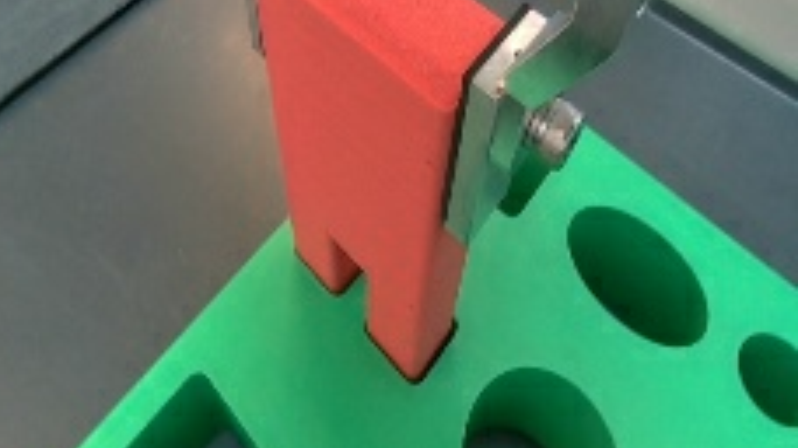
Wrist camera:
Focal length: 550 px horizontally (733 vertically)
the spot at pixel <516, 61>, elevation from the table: 6.3 in
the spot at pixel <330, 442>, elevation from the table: 2.1 in
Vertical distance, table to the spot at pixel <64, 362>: 0.0 in
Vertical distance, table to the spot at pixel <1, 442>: 0.0 in
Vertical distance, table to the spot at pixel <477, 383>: 2.1 in
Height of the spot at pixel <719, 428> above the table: 2.1 in
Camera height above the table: 9.3 in
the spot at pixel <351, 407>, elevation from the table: 2.1 in
